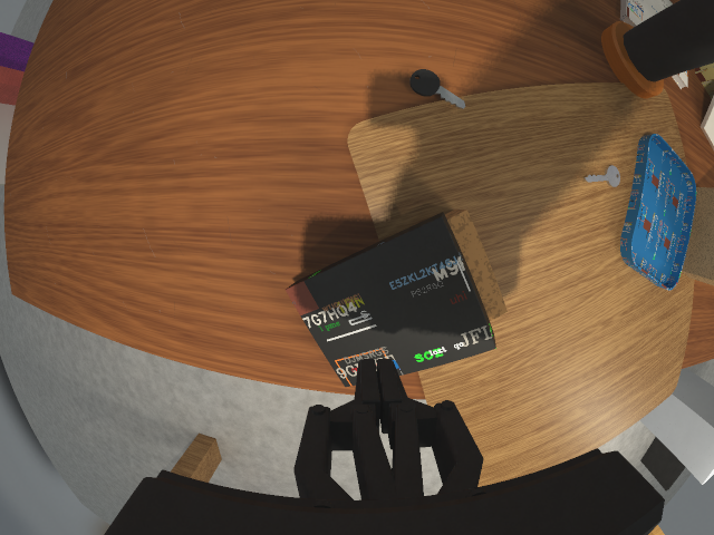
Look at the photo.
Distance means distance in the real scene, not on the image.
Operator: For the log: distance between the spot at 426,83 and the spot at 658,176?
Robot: 27.2 centimeters
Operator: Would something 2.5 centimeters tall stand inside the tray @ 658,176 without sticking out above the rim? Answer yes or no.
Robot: no
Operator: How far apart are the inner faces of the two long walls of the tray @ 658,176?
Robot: 11.7 centimeters
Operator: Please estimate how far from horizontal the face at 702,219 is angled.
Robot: 90°
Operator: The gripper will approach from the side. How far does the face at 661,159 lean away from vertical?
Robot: 89°
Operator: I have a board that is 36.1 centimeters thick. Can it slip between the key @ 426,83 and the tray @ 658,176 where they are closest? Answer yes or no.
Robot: no
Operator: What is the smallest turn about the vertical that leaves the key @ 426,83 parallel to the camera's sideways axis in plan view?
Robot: 24°
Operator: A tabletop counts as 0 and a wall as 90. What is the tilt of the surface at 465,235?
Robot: 0°
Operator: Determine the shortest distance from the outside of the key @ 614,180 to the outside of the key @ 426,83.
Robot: 12.2 centimeters
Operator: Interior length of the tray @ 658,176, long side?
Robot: 14.0 centimeters
